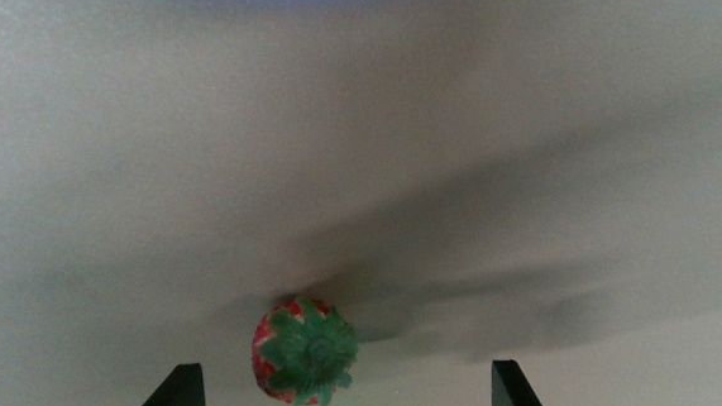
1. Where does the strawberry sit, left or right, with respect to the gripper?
Left
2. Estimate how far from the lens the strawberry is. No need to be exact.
15 centimetres
